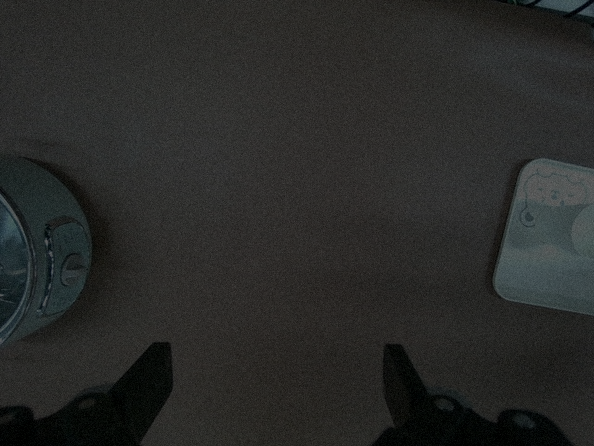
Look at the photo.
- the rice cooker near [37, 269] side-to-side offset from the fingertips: 0.280 metres left
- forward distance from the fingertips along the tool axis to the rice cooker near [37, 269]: 0.230 metres
